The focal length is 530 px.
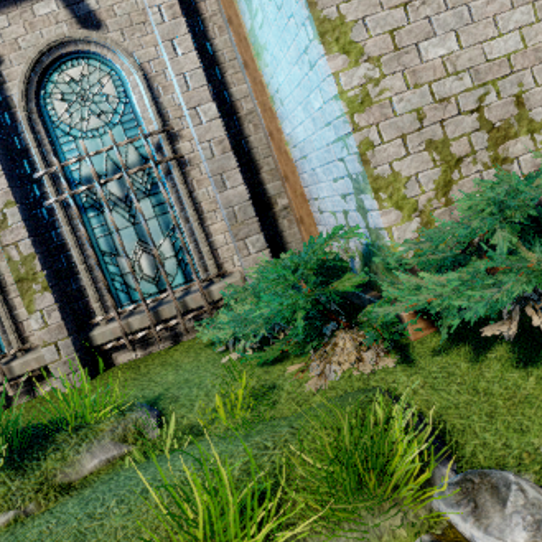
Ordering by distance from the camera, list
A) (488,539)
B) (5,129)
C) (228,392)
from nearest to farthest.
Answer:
(488,539) → (228,392) → (5,129)

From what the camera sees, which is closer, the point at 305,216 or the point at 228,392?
the point at 228,392

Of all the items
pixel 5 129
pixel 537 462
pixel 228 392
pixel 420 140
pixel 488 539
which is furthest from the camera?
pixel 5 129

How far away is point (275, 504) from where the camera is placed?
3.25 m

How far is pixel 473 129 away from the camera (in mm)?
5027

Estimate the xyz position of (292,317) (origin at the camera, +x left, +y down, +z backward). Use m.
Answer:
(-0.20, 0.44, -5.34)

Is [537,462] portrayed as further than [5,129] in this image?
No

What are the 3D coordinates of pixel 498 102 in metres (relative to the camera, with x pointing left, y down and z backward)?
(-2.14, -1.62, -5.04)

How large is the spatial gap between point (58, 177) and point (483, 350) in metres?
5.90

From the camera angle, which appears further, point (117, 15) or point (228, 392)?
point (117, 15)

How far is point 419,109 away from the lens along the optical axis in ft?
16.2

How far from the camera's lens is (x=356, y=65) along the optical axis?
4.79m

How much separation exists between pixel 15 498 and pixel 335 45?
4.79 metres

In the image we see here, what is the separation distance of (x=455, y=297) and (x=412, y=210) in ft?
4.89

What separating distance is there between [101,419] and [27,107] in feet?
15.0

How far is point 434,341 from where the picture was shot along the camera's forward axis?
193 inches

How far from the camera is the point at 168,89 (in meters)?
7.41

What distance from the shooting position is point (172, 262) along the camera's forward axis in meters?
7.79

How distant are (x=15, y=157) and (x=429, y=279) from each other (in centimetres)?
604

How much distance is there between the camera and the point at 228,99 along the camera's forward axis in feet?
24.8

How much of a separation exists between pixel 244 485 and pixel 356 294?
3.21 m

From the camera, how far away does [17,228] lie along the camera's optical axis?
6.91m

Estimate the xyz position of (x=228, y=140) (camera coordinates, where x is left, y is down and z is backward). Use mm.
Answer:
(609, -1837, -7204)
